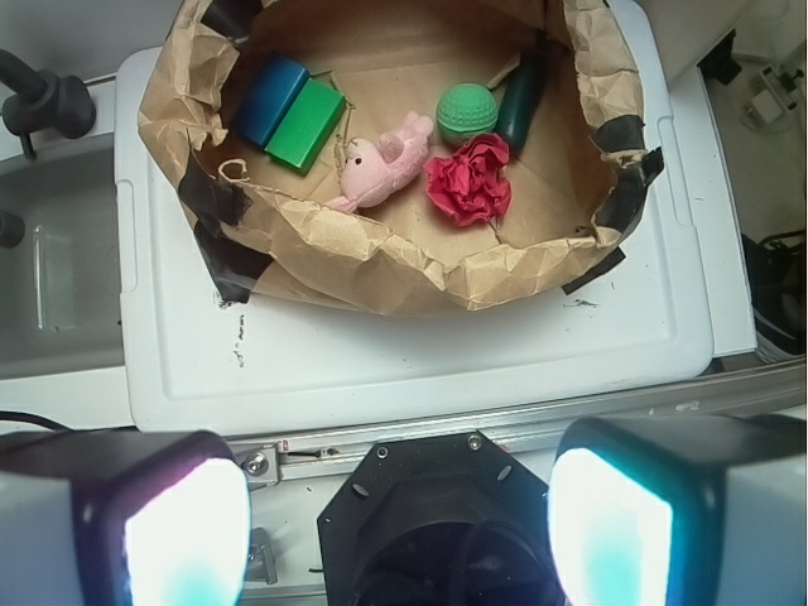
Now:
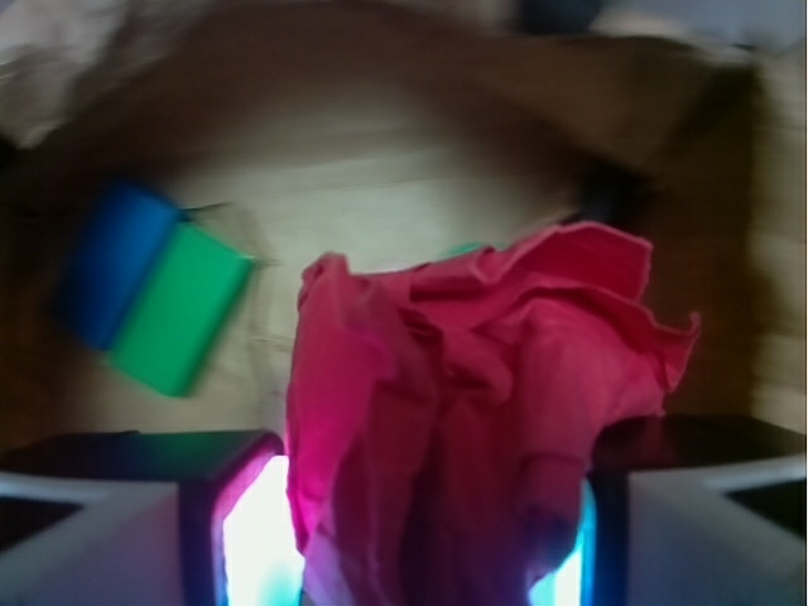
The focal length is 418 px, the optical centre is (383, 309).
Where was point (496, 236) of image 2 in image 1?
[478, 89]
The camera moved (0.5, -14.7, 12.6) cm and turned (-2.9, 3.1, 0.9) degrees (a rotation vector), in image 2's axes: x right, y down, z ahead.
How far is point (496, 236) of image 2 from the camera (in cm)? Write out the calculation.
Match in image 1: (478, 89)
Lens distortion: small
Without the rotation = (478, 89) rotated by (2.9, -3.1, -0.9) degrees = (453, 62)
Disparity in y = 62 - 236 = -174 px
Pixels from centre = 62 - 309 = -247 px
Depth = (focal length × move down - pixels from centre × move ahead) / disparity = (418 × (-14.7) - (-247) × 12.6) / (-174) = (-6144.6 - (-3112.2)) / (-174) = -3032.4 / (-174) = 17.4 cm
